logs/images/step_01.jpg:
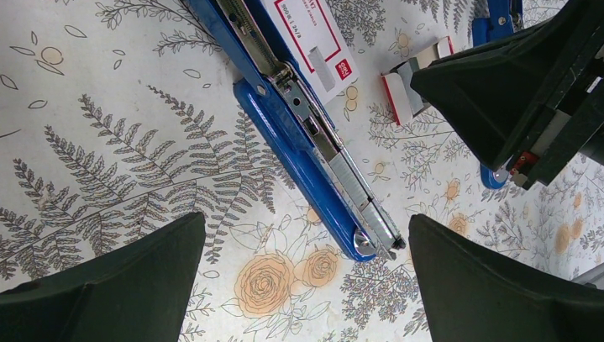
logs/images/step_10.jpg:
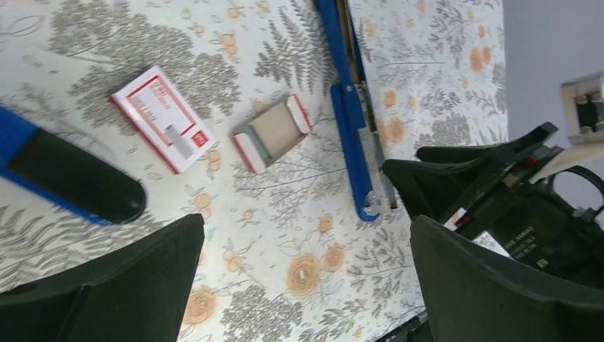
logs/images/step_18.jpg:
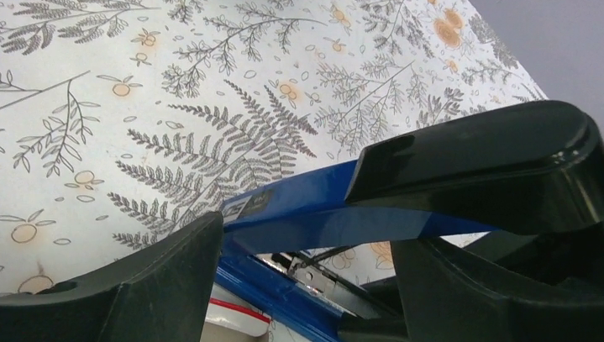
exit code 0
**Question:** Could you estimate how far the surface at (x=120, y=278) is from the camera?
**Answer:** roughly 8 centimetres

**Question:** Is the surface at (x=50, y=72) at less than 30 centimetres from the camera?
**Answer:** yes

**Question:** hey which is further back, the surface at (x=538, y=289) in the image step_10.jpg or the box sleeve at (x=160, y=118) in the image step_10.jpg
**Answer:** the box sleeve at (x=160, y=118) in the image step_10.jpg

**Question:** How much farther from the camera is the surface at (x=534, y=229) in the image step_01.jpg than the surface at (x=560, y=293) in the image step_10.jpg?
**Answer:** 33 centimetres

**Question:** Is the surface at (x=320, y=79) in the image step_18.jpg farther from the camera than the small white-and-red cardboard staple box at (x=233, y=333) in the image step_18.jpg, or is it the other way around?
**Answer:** the surface at (x=320, y=79) in the image step_18.jpg

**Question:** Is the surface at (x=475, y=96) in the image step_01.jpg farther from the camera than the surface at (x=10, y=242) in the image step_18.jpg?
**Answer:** yes

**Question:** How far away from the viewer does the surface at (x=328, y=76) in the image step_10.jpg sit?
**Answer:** roughly 37 centimetres

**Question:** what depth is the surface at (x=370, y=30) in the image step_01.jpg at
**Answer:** roughly 24 centimetres

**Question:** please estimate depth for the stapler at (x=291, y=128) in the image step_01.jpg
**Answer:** roughly 19 centimetres

